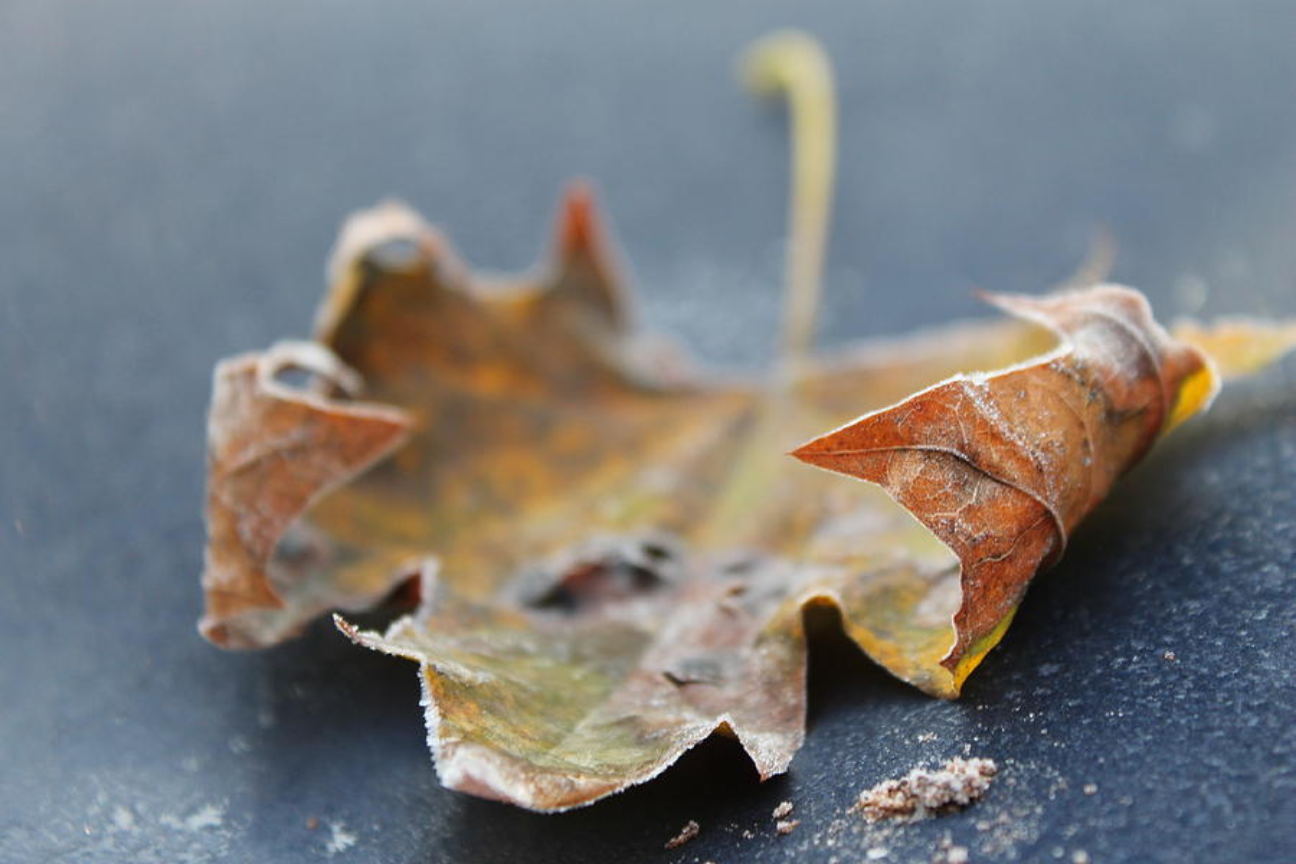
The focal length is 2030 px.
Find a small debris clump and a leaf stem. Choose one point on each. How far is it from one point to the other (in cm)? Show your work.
Small debris clump: pixel (929, 791), depth: about 12.9 cm
Leaf stem: pixel (808, 169), depth: about 24.0 cm
Offset in the image plane: about 5.4 cm
Depth offset = 24.0 - 12.9 = 11.1 cm
Total distance = sqrt(offset in the image plane^2 + depth offset^2) = sqrt(5.4^2 + 11.1^2) = 12.3 cm
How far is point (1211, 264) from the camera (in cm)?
21.4
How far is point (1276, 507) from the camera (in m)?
0.150
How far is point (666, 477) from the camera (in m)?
0.188
